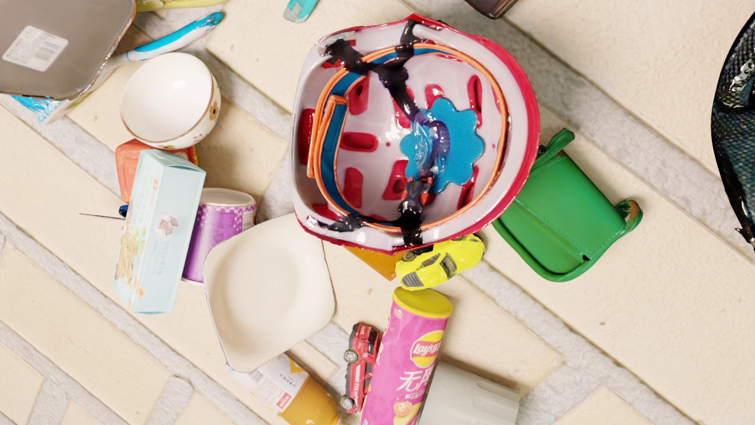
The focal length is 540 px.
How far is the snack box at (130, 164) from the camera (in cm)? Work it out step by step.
Opposite edges: (119, 188), (193, 146)
Actual size across the view: about 10.6 cm
Size in pixels = sqrt((193 - 119)^2 + (188 - 146)^2) = 85 px
Distance = focal length * actual size / size in pixels = 540 * 10.6 / 85 = 67.3 cm
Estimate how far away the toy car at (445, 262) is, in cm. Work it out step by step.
Opposite edges: (396, 275), (485, 248)
Actual size across the view: about 10.4 cm
Size in pixels = sqrt((485 - 396)^2 + (275 - 248)^2) = 93 px
Distance = focal length * actual size / size in pixels = 540 * 10.4 / 93 = 60.4 cm
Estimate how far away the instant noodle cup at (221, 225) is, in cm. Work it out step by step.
Opposite edges: (222, 188), (201, 282)
Actual size across the view: about 11.9 cm
Size in pixels = sqrt((222 - 201)^2 + (282 - 188)^2) = 96 px
Distance = focal length * actual size / size in pixels = 540 * 11.9 / 96 = 66.9 cm
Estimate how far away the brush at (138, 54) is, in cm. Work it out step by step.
Opposite edges: (20, 102), (223, 17)
Actual size across the view: about 26.7 cm
Size in pixels = sqrt((223 - 20)^2 + (102 - 17)^2) = 220 px
Distance = focal length * actual size / size in pixels = 540 * 26.7 / 220 = 65.5 cm
